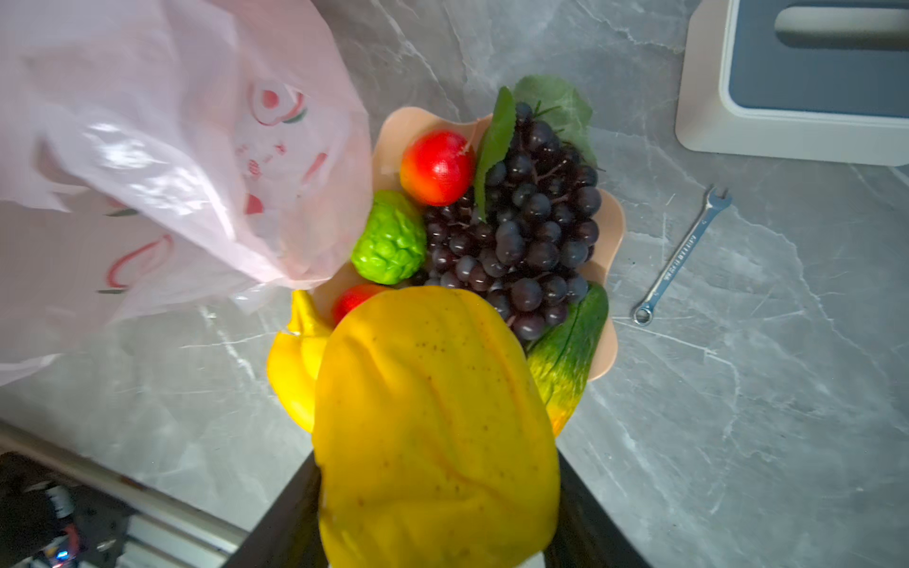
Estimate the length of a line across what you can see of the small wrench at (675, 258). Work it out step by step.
Real size ≈ 12.8 cm
Edges: (634, 320), (722, 190)
Apparent size = √((722 − 634)² + (320 − 190)²) = 157 px
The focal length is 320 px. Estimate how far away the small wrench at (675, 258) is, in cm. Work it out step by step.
Depth = focal length × real size ÷ apparent size = 320 × 12.8 ÷ 157 = 26.1 cm
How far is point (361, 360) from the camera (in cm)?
7.9
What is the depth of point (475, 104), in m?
0.31
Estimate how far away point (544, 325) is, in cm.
19.9
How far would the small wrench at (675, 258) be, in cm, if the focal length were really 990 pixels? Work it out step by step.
Depth = focal length × real size ÷ apparent size = 990 × 12.8 ÷ 157 = 80.7 cm
